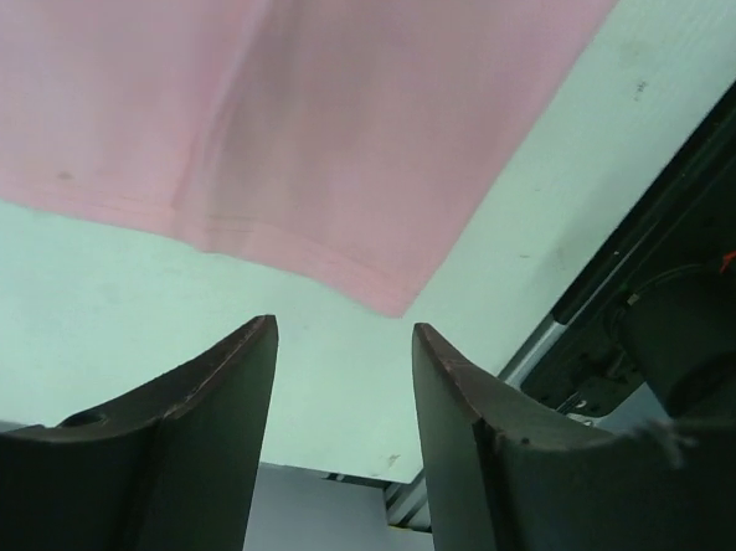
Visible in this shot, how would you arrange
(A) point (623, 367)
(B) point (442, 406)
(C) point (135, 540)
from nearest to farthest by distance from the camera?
(C) point (135, 540), (B) point (442, 406), (A) point (623, 367)

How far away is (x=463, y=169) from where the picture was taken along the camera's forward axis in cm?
22.1

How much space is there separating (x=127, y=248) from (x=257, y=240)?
6.4 centimetres

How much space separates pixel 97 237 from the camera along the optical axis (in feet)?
0.76

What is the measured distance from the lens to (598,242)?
9.86 inches

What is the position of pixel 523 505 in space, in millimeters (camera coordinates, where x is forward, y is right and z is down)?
(55, 17, 26)

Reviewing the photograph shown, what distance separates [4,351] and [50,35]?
0.19m

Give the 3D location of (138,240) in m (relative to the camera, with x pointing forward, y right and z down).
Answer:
(0.232, -0.111, -0.017)

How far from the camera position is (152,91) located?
0.19 m

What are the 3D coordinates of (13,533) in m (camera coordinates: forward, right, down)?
(0.044, -0.033, 0.024)

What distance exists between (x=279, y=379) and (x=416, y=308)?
0.10 meters

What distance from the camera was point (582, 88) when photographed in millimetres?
201

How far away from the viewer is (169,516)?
7.1 centimetres

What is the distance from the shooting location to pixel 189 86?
0.19m

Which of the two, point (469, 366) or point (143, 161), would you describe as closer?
point (469, 366)

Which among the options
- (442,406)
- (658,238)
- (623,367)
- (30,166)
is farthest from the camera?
(623,367)

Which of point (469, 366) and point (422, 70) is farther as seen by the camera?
point (422, 70)

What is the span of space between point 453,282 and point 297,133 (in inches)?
4.46

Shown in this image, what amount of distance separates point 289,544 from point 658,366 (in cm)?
30.1

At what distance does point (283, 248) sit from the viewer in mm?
241

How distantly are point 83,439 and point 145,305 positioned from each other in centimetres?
22.1

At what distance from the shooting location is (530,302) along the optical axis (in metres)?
0.27

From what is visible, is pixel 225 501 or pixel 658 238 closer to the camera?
pixel 225 501
